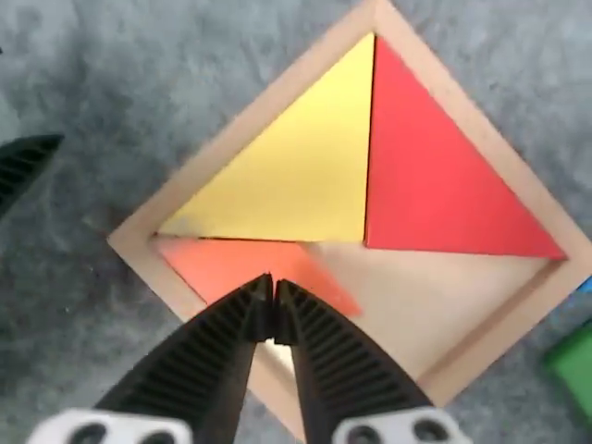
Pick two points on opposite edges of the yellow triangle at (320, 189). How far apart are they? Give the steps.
Physical span ≈ 4.8 cm
Edges: (264, 130), (363, 236)
Span in pixels = √((363 − 264)² + (236 − 130)²) = 145 px
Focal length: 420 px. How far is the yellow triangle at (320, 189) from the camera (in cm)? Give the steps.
Distance = focal length × physical span / span in pixels = 420 × 4.8 / 145 = 13.9 cm
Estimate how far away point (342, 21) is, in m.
0.138
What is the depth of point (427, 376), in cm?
15.0
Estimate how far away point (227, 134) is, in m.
0.141
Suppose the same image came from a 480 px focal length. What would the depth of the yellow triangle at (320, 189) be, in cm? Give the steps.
Distance = focal length × physical span / span in pixels = 480 × 4.8 / 145 = 15.9 cm
